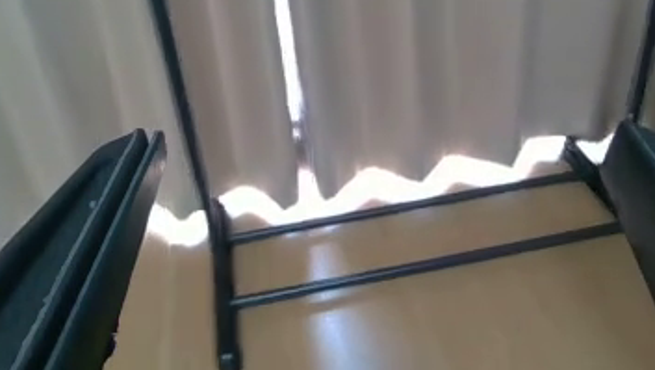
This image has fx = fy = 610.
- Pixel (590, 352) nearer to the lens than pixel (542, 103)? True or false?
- True
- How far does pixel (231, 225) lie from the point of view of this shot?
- The camera sees pixel (231, 225) at a depth of 48.2 inches.
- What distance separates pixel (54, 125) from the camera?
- As far as I can tell, pixel (54, 125) is 42.1 inches from the camera.
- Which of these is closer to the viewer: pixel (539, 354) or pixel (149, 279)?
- Depth-wise, of pixel (539, 354) and pixel (149, 279), the nearer is pixel (539, 354).
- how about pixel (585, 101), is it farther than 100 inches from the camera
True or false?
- False
